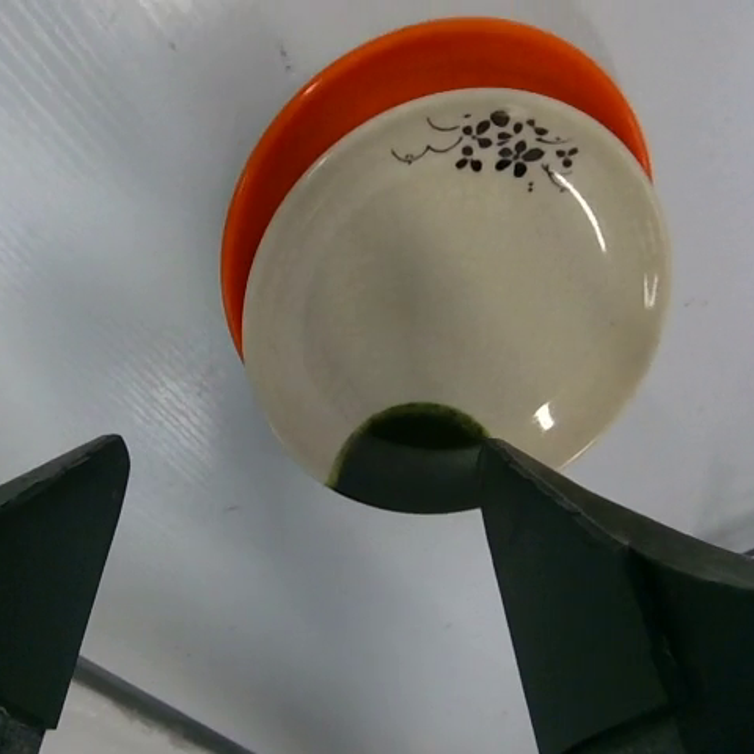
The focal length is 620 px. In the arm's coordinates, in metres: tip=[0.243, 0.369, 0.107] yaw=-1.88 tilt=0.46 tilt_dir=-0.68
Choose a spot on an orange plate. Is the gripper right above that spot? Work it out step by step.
Orange plate: at (454, 54)
Spot straight below the gripper: (273, 345)
Offset right in the picture ~ 0.055 m
Offset up in the picture ~ 0.088 m
Picture right, in the arm's axes = (cos(yaw), sin(yaw)) = (cos(-1.88), sin(-1.88)) = (-0.304, -0.953)
Picture up, in the arm's axes = (-sin(yaw), cos(yaw)) = (0.953, -0.304)
Move = offset right * picture right + offset up * picture up = 0.055 * (-0.304, -0.953) + 0.088 * (0.953, -0.304) = (0.067, -0.079) m
Goal = tip + move = (0.243, 0.369) + (0.067, -0.079) = (0.310, 0.290) m
Length of the move = sqrt(0.067**2 + (-0.079)**2) = 0.104 m
Lined up (within 0.02 m)? 0.104 >= 0.02, so no
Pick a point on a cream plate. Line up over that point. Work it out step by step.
Cream plate: at (464, 259)
Spot straight below the gripper: (273, 345)
Offset right in the picture ~ 0.070 m
Offset up in the picture ~ 0.023 m
Picture right, in the arm's axes = (cos(yaw), sin(yaw)) = (cos(-1.88), sin(-1.88)) = (-0.304, -0.953)
Picture up, in the arm's axes = (-sin(yaw), cos(yaw)) = (0.953, -0.304)
Move = offset right * picture right + offset up * picture up = 0.070 * (-0.304, -0.953) + 0.023 * (0.953, -0.304) = (0.001, -0.074) m
Goal = tip + move = (0.243, 0.369) + (0.001, -0.074) = (0.244, 0.295) m
Length of the move = sqrt(0.001**2 + (-0.074)**2) = 0.074 m
Lined up before the move (within 0.02 m)? 0.074 >= 0.02, so no
